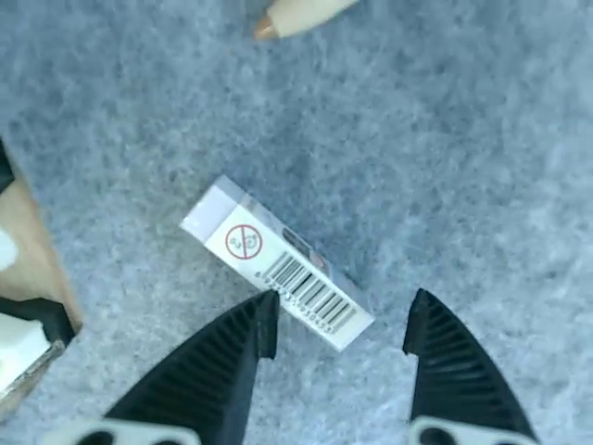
Length of the straight line joining the surface at 57,100 and the eraser at pixel 278,264 in inches? Round it. Leave out the unit.
3

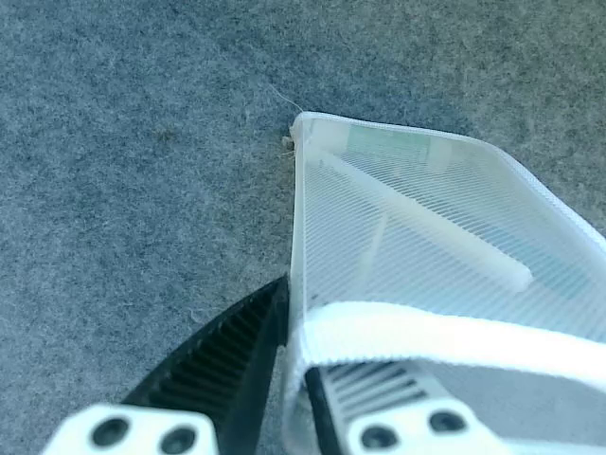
Length of the straight line joining the surface at 422,82 and the surface at 20,299 in inches? Round it. Leave out the unit.
11

